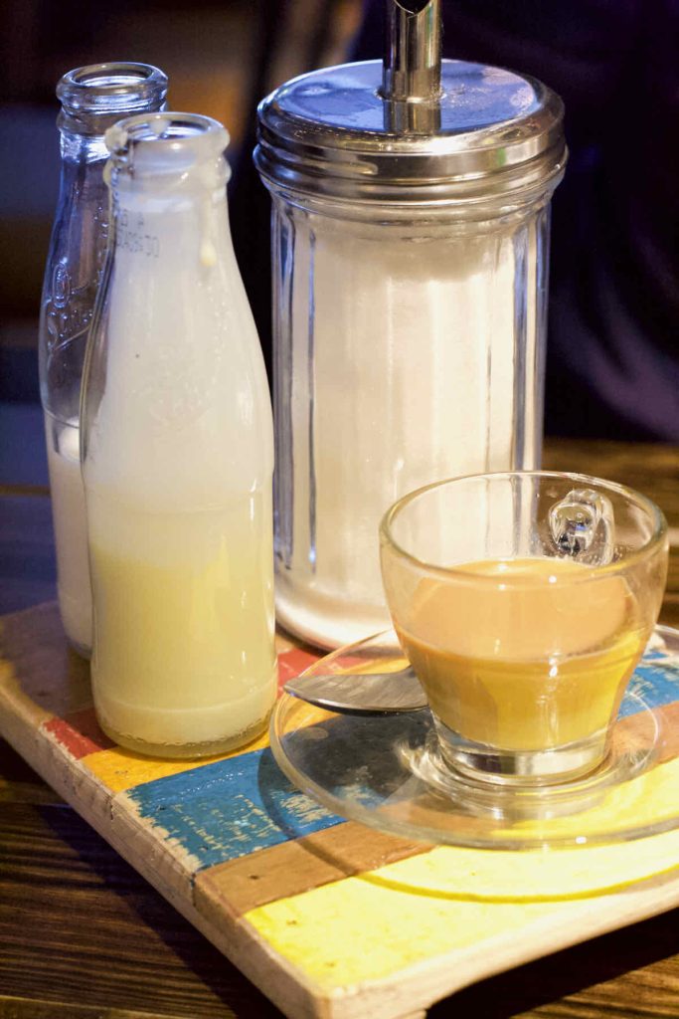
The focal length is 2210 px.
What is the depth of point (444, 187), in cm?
54.0
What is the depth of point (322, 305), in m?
0.57
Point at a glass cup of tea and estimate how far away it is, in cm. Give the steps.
Position in the image: (523, 616)
Edge pixels: (520, 783), (526, 472)
Size in the image = sqrt((526 - 520)**2 + (783 - 472)**2) = 311 px
Real size ~ 7.1 cm
Distance from the camera = focal length * real size / size in the image = 2210 * 7.1 / 311 = 50.5 cm
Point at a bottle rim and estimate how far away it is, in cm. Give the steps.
Position in the image: (166, 143)
Edge pixels: (106, 145), (228, 140)
Size in the image = sqrt((228 - 106)**2 + (145 - 140)**2) = 122 px
Real size ~ 2.7 cm
Distance from the camera = focal length * real size / size in the image = 2210 * 2.7 / 122 = 48.9 cm
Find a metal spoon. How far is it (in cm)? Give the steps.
Position in the image: (361, 692)
Edge pixels: (283, 688), (424, 694)
Size in the image = sqrt((424 - 283)**2 + (694 - 688)**2) = 141 px
Real size ~ 3.5 cm
Distance from the camera = focal length * real size / size in the image = 2210 * 3.5 / 141 = 54.9 cm
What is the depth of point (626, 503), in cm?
53.0
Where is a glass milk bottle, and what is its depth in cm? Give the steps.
Position in the image: (178, 455)
Edge pixels: (168, 113), (188, 755)
Size in the image = sqrt((188 - 168)**2 + (755 - 113)**2) = 642 px
Real size ~ 15.1 cm
Distance from the camera = focal length * real size / size in the image = 2210 * 15.1 / 642 = 52.0 cm
